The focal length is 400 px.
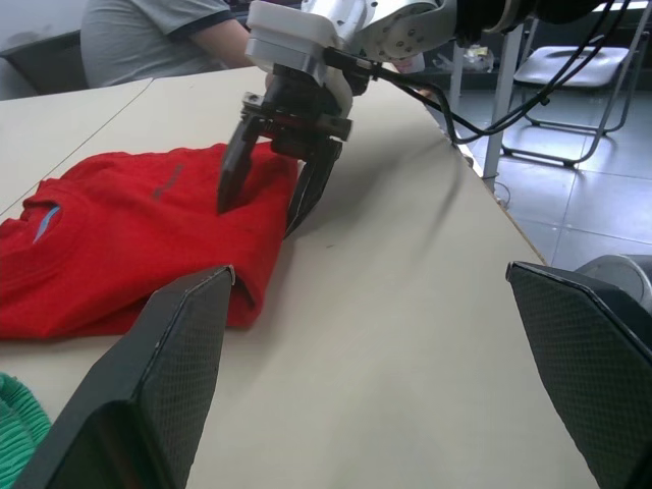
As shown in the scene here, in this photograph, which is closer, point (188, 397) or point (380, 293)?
point (188, 397)

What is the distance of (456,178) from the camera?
1.010 feet

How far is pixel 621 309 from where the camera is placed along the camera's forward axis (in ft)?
0.222

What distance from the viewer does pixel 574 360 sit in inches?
2.98

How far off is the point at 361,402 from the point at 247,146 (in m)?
0.177

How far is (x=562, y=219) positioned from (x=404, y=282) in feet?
3.958

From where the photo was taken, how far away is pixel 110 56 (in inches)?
34.16

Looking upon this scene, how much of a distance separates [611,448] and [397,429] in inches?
3.67

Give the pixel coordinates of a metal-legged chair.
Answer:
(571, 66)

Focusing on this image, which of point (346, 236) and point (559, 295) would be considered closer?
point (559, 295)

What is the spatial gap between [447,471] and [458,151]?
27.6 centimetres

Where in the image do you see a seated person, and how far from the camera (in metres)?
[154,42], 0.866 metres

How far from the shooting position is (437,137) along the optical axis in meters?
0.376

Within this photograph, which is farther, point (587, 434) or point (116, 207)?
point (116, 207)

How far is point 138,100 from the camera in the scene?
25.13 inches

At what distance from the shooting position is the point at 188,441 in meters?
0.070

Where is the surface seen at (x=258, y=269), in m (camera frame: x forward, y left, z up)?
(0.210, 0.035, -0.013)

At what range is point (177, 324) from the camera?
0.068m

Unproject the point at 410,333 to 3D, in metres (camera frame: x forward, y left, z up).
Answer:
(0.186, -0.039, -0.042)

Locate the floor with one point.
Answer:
(581, 204)
